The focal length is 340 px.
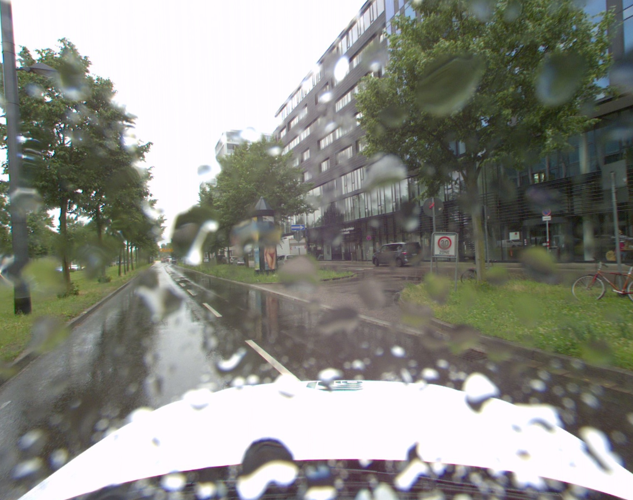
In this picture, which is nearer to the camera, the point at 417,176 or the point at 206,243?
the point at 417,176

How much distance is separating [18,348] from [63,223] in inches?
415

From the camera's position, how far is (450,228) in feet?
93.9

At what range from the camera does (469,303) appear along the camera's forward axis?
25.2 feet

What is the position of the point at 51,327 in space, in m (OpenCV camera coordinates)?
(-5.48, 1.59, 7.35)

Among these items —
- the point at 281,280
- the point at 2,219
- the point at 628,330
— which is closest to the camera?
the point at 628,330

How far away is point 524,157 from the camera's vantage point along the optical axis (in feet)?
26.7

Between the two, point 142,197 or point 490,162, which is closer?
point 490,162

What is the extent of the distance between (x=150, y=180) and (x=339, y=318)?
38.9 ft

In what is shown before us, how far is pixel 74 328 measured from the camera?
26.9 ft

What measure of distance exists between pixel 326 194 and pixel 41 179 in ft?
57.5

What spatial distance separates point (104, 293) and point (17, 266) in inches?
256

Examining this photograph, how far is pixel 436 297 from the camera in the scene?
908 cm

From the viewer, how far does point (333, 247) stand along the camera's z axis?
4814 centimetres

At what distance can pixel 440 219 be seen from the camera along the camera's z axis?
29544 mm

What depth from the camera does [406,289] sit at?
380 inches

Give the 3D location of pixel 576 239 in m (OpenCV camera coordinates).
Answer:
(15.22, -0.57, 19.48)

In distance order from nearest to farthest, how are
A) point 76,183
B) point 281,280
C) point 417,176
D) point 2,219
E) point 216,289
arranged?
point 417,176 < point 76,183 < point 281,280 < point 2,219 < point 216,289

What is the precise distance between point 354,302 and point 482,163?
5.13 m

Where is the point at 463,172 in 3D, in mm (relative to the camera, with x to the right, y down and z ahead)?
(4470, -2309, 10239)

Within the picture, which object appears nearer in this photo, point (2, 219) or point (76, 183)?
point (76, 183)

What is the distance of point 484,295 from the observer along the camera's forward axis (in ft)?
28.4

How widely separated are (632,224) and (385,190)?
20.2m
